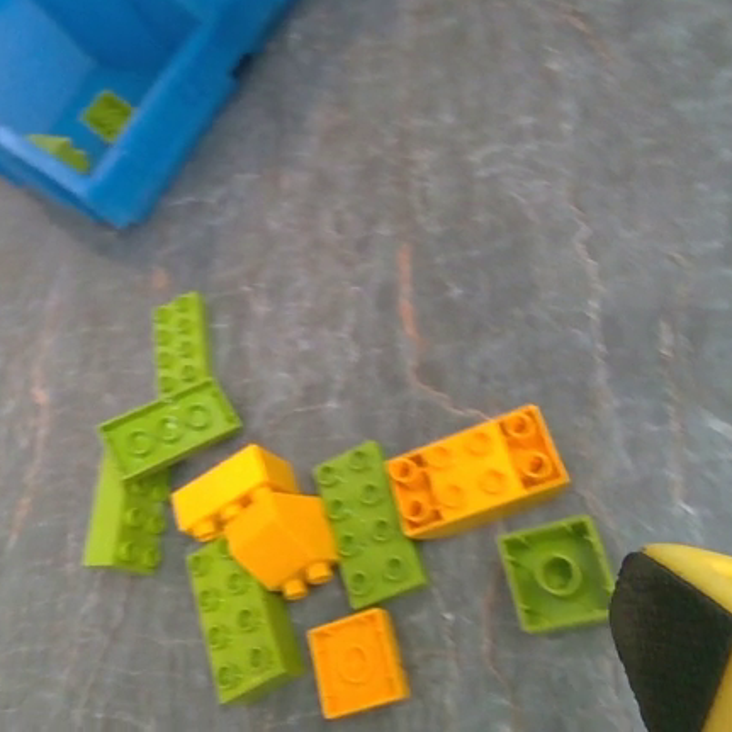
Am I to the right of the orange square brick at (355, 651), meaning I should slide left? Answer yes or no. no
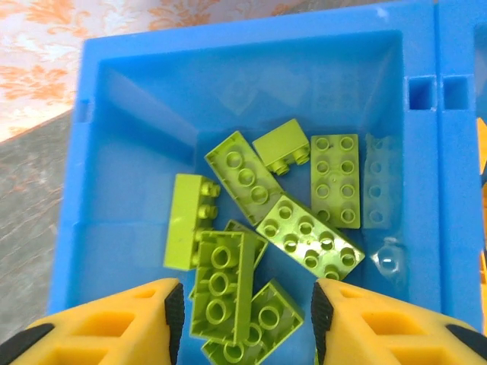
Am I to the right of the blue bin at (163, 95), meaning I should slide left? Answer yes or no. yes
